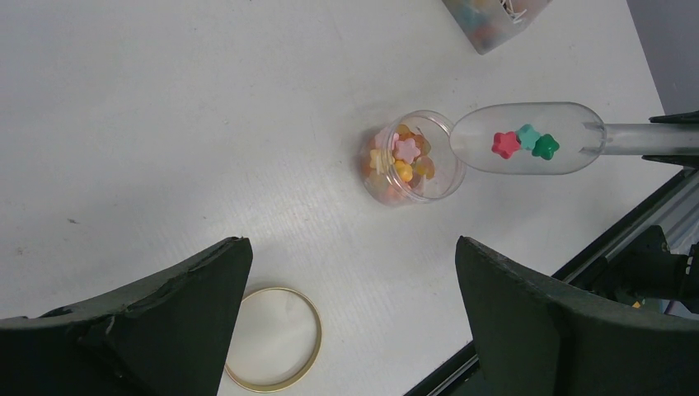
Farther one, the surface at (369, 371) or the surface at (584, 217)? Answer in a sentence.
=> Looking at the surface at (369, 371) and the surface at (584, 217), the one further back is the surface at (584, 217).
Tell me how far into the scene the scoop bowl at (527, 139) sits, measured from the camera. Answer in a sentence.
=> From the lens, the scoop bowl at (527, 139) is about 0.273 metres away.
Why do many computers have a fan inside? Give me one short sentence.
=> A fan moves hot air away so that the computer's parts don't overheat.
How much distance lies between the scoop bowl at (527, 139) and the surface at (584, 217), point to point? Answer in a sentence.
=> The segment joining the scoop bowl at (527, 139) and the surface at (584, 217) has a length of 0.285 metres.
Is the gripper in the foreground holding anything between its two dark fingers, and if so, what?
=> Nothing, it's empty
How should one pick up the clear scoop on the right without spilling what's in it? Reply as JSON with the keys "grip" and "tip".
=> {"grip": "hold it firmly by the handle", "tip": "keep the bowl level and move slowly"}
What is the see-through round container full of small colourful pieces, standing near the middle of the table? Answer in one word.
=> Jar
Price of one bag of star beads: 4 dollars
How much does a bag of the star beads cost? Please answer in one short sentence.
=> A bag of star beads costs 4 dollars.
